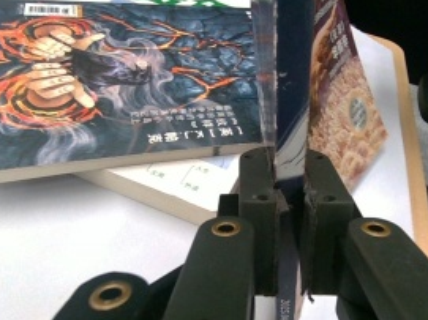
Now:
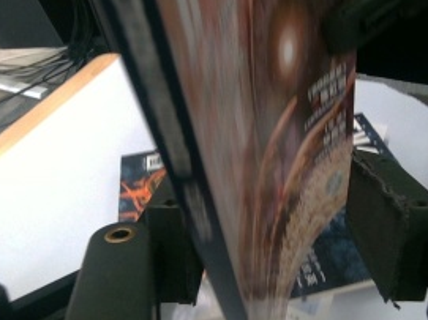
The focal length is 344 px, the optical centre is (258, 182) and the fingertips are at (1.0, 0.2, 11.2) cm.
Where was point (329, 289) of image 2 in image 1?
[246, 143]
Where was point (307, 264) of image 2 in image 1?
[222, 118]
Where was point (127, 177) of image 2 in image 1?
out of view
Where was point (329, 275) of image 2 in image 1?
[246, 130]
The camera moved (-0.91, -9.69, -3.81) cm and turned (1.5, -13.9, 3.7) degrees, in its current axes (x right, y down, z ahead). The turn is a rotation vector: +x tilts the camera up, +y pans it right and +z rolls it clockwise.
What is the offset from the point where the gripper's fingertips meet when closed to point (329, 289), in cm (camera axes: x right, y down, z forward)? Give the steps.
In image 1: (246, 143)
Lens distortion: small
Without the rotation = (246, 143) rotated by (-1.5, 13.9, -3.7) degrees = (328, 150)
Disparity in y = 150 - 289 = -139 px
Pixels from centre = 150 - 182 = -32 px
Depth = (focal length * move down - pixels from centre * move ahead) / disparity = (344 * (-9.69) - (-32) * (-3.81)) / (-139) = (-3333.36 - 121.92) / (-139) = -3455.28 / (-139) = 24.9 cm
Right of the camera = (x - centre x) * depth / focal length = (329 - 258) * 24.9 / 344 = 5.1 cm
Down from the camera = (y - centre y) * depth / focal length = (289 - 182) * 24.9 / 344 = 7.7 cm
Offset = (right, down, depth) - fingertips = (5.1, 7.7, 24.9) - (1.0, 0.2, 11.2) = (4.1, 7.5, 13.7) cm
Between the fingers? no
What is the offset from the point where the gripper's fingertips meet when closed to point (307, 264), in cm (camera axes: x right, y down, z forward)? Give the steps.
In image 1: (222, 118)
Lens distortion: small
Without the rotation = (222, 118) rotated by (-1.5, 13.9, -3.7) degrees = (302, 127)
Disparity in y = 127 - 264 = -137 px
Pixels from centre = 127 - 182 = -55 px
Depth = (focal length * move down - pixels from centre * move ahead) / disparity = (344 * (-9.69) - (-55) * (-3.81)) / (-137) = (-3333.36 - 209.55) / (-137) = -3542.91 / (-137) = 25.9 cm
Right of the camera = (x - centre x) * depth / focal length = (307 - 258) * 25.9 / 344 = 3.7 cm
Down from the camera = (y - centre y) * depth / focal length = (264 - 182) * 25.9 / 344 = 6.2 cm
Offset = (right, down, depth) - fingertips = (3.7, 6.2, 25.9) - (1.0, 0.2, 11.2) = (2.7, 6.0, 14.7) cm
Between the fingers? no
